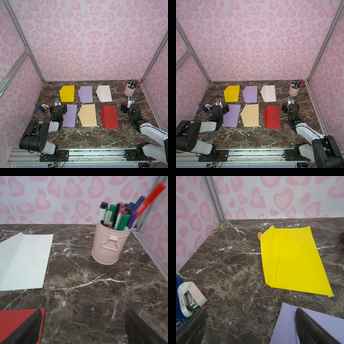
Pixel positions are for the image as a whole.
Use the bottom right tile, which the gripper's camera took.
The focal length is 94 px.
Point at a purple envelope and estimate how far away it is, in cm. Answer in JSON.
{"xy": [336, 329], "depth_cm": 14.1}
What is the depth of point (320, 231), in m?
0.292
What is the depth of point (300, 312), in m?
0.088
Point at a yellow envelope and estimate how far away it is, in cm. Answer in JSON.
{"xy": [293, 260], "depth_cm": 23.1}
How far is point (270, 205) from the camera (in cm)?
38.8
